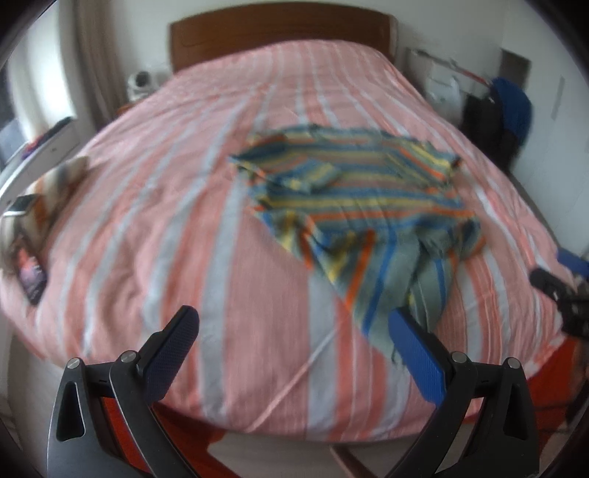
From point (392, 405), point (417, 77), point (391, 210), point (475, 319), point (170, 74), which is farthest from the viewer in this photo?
point (170, 74)

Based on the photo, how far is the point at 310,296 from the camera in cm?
21.8

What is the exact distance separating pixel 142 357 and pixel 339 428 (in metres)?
0.206

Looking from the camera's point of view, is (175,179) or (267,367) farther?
(175,179)

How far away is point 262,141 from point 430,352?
378mm

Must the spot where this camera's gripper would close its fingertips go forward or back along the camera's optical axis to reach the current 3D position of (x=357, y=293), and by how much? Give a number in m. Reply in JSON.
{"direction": "forward", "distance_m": 0.071}

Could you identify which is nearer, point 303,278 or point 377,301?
point 377,301

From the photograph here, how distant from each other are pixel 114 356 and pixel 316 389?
0.710 feet

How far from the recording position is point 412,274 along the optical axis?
21.1 centimetres

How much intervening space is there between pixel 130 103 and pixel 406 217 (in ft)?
7.470

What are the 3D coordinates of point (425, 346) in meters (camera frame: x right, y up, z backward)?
(0.052, -0.041, -0.070)

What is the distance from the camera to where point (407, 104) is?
0.646 meters

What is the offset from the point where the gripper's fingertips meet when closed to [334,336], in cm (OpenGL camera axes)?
(4.1, -5.4, -6.7)

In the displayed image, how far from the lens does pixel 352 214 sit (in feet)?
0.916

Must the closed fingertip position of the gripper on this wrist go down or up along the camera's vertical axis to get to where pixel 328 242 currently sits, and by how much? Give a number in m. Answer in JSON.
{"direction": "up", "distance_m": 0.034}

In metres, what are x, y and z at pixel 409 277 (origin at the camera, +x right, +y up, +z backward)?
(0.121, -0.037, -0.209)

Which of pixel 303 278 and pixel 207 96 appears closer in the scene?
pixel 303 278

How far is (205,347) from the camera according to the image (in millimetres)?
192

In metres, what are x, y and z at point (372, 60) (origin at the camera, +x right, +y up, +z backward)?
(0.532, 1.190, -1.056)

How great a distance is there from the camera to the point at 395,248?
23.0cm

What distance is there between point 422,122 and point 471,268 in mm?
509

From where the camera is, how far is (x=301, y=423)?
0.166 m

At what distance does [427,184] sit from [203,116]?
0.587 m

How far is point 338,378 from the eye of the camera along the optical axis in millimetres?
178

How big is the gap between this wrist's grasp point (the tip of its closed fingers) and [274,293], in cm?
9.4

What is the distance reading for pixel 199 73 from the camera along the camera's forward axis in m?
1.164

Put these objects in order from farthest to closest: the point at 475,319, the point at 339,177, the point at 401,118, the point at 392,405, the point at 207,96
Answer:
the point at 207,96
the point at 401,118
the point at 339,177
the point at 475,319
the point at 392,405
